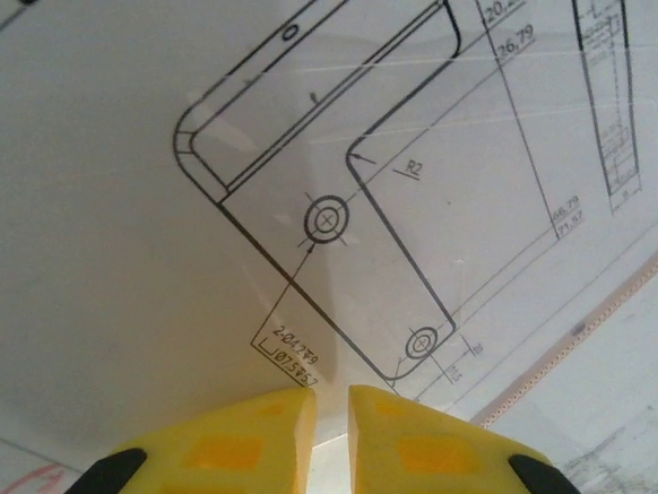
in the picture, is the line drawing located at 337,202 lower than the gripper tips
No.
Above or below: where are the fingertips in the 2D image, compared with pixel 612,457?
The fingertips appear above pixel 612,457 in the 2D image.
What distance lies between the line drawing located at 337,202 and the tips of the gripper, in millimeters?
46 millimeters from the fingertips.
